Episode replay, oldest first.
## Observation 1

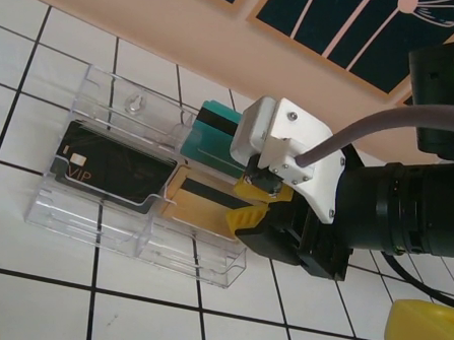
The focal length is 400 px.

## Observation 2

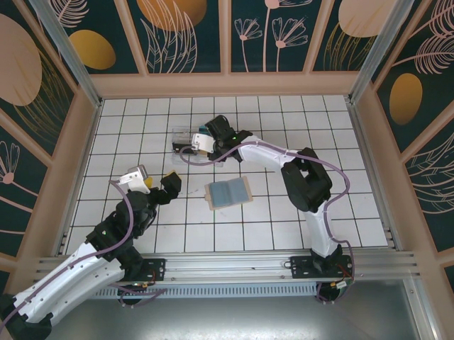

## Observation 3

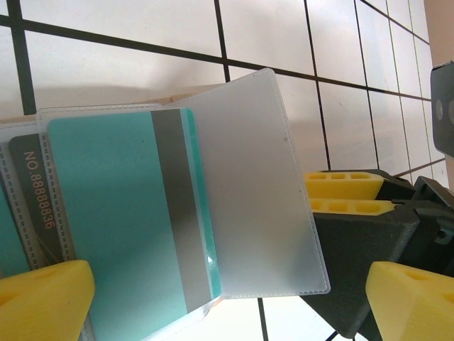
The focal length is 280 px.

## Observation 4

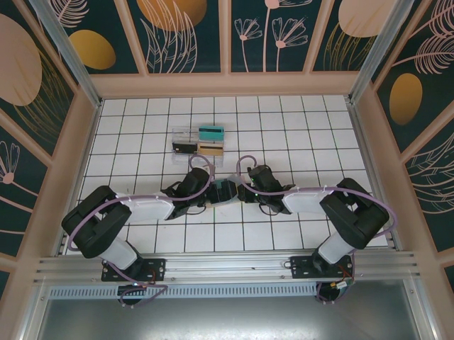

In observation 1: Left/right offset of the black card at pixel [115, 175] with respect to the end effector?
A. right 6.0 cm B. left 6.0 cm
B. left 6.0 cm
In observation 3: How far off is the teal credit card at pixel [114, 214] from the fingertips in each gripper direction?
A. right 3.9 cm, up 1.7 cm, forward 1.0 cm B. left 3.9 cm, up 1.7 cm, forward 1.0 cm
B. left 3.9 cm, up 1.7 cm, forward 1.0 cm
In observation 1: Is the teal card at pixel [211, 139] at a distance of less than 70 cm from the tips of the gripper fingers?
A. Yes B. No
A. Yes
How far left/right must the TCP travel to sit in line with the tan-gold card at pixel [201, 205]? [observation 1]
right 1.3 cm
